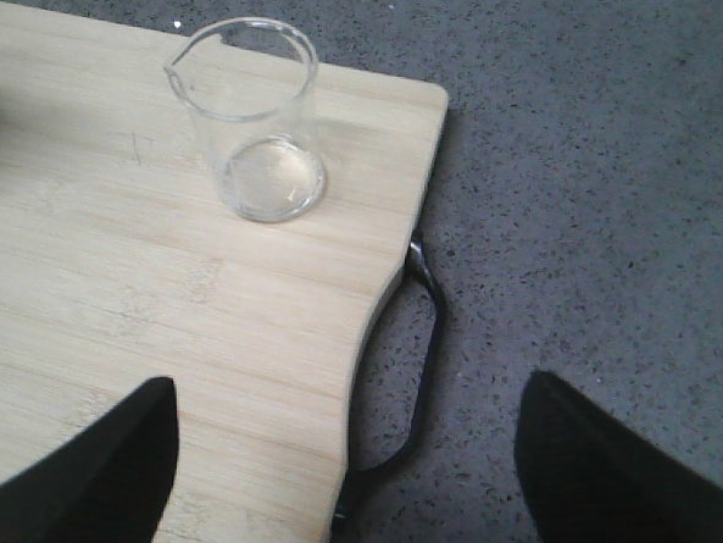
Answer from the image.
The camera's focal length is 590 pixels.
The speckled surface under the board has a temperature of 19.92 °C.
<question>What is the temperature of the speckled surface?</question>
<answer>The speckled surface is at 19.92 °C.</answer>
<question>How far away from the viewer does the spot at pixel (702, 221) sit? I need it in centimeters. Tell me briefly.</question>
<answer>Roughly 26.0 cm from the viewpoint.</answer>
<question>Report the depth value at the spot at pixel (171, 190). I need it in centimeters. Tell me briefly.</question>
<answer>Close to 24.5 cm.</answer>
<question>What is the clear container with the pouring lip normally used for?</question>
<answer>It is normally used for holding, measuring and pouring liquids.</answer>
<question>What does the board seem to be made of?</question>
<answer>It seems to be made of light-coloured wood or bamboo.</answer>
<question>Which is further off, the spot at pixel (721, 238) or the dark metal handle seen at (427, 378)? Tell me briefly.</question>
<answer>The spot at pixel (721, 238), it's more distant.</answer>
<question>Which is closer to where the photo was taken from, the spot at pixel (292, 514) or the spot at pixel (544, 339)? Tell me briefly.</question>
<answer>Pretty sure it's the spot at pixel (292, 514).</answer>
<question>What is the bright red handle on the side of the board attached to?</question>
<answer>The handle is black, not red, and it's attached to the board's edge.</answer>
